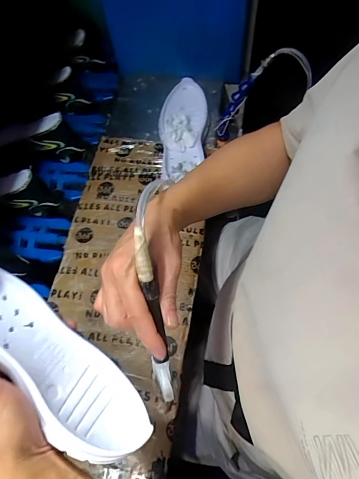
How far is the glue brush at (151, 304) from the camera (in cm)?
32.4
